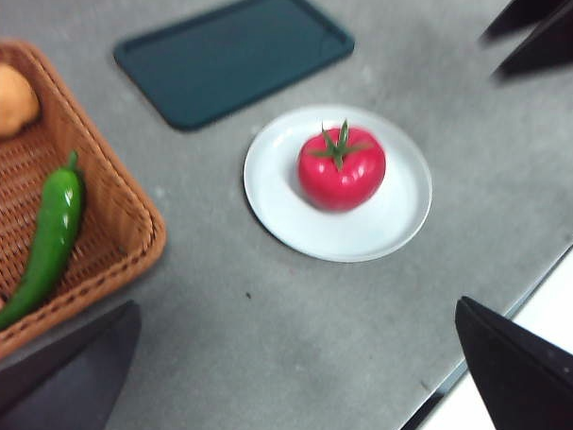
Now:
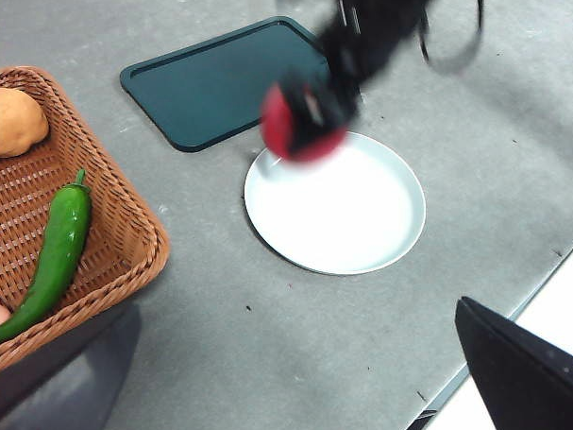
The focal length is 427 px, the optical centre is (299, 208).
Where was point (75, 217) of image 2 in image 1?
[68, 202]
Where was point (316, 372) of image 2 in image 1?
[318, 361]
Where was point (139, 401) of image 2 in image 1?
[137, 390]
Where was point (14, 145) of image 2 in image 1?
[4, 125]
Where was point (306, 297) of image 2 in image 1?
[307, 284]
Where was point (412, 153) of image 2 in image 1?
[419, 133]
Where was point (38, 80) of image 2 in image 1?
[26, 57]
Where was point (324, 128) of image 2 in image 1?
moved
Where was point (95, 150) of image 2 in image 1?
[87, 131]
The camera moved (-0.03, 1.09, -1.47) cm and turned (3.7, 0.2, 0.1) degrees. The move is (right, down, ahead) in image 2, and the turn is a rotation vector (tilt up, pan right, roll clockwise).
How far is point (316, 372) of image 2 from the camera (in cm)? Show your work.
Match in image 1: (318, 361)
Lens distortion: small
Without the rotation = (318, 361) rotated by (-3.7, -0.2, -0.1) degrees = (317, 393)
Parallax in y = 393 - 372 = 21 px
Pixels from centre = 393 - 208 = 185 px
Depth = (focal length * move down - pixels from centre * move ahead) / parallax = (427 * 1.09 - 185 * (-1.47)) / 21 = (465.43 - (-271.95)) / 21 = 737.38 / 21 = 35.1 cm
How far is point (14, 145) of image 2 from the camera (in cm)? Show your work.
Match in image 1: (4, 125)
Lens distortion: small
Without the rotation = (4, 125) rotated by (-3.7, -0.2, -0.1) degrees = (5, 154)
Parallax in x = 5 - 14 = -9 px, too small to triangulate
Estimated depth ≈ 41.0 cm
